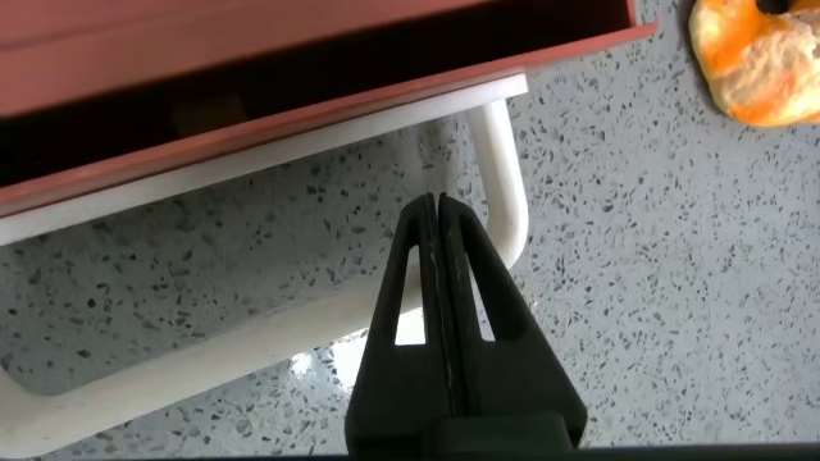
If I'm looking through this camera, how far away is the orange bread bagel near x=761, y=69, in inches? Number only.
6.4

